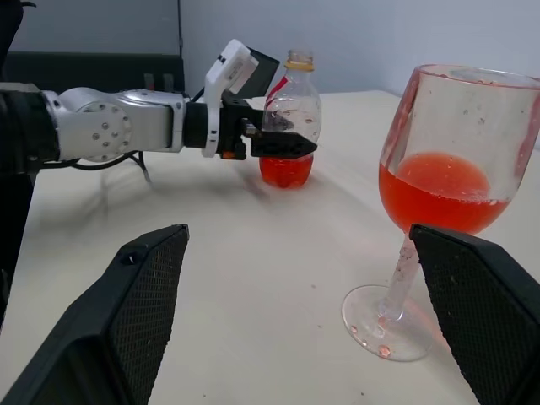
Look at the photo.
the red-orange drink near [283, 173] len (cm): 5.8
3D distance between the red-orange drink near [283, 173] and the bottle near [293, 103] (cm): 8.0
the bottle near [293, 103] depth (cm): 34.4
